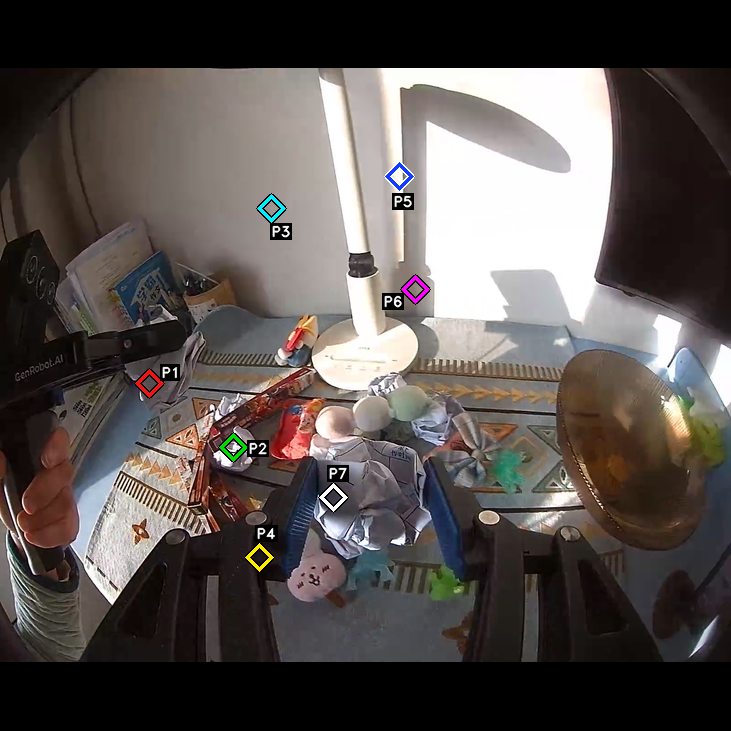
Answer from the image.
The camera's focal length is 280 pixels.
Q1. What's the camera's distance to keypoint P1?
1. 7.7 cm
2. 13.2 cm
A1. 2

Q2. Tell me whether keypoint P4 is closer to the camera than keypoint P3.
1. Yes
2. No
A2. 1

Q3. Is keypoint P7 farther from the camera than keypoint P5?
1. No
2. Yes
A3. 1

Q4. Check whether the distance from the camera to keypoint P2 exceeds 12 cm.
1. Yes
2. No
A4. 1

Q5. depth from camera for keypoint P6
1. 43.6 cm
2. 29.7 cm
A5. 1

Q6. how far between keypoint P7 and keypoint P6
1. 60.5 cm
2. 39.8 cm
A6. 2

